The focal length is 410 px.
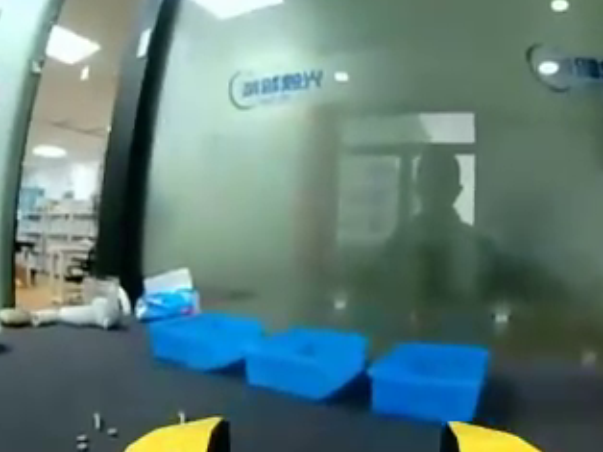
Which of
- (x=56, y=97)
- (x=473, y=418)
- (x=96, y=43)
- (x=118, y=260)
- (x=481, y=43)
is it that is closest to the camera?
(x=473, y=418)

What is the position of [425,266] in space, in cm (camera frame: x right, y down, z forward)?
(21.4, 7.0, 67.9)

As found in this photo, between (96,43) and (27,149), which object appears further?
(27,149)

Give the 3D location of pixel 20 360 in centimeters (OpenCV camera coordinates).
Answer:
(-39.1, 17.9, 43.8)

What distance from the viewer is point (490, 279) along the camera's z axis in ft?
2.04

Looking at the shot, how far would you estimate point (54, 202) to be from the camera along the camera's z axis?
147.2 centimetres

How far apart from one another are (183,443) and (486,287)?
637mm

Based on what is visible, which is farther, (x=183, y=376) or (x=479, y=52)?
(x=479, y=52)

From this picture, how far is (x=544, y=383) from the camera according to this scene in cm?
45.6

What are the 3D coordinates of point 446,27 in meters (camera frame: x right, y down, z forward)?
(0.270, -0.383, 0.680)

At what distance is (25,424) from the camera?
28.1 centimetres

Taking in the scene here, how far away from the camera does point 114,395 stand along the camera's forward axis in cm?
39.6

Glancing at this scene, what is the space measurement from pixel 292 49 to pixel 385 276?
52.5cm

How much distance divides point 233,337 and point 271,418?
0.21 meters

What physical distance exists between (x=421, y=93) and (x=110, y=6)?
4.541 feet

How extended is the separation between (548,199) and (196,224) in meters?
0.74

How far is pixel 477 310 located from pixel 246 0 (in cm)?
89.2

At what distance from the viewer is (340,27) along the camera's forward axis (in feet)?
2.58

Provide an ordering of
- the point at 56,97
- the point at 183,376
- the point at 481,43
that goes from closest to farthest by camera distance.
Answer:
1. the point at 183,376
2. the point at 481,43
3. the point at 56,97

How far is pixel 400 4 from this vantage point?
0.73 metres

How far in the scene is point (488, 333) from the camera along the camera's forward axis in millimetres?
617

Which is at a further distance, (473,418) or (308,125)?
(308,125)

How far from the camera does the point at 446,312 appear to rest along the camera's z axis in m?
0.66
